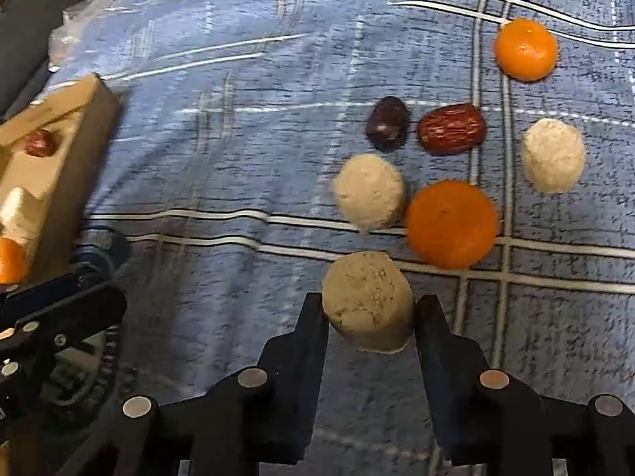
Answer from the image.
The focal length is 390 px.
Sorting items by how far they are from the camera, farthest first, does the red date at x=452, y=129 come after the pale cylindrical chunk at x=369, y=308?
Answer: no
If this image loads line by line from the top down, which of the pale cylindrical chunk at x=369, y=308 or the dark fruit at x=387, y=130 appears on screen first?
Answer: the dark fruit
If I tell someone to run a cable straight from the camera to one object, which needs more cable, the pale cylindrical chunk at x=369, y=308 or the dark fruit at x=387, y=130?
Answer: the dark fruit
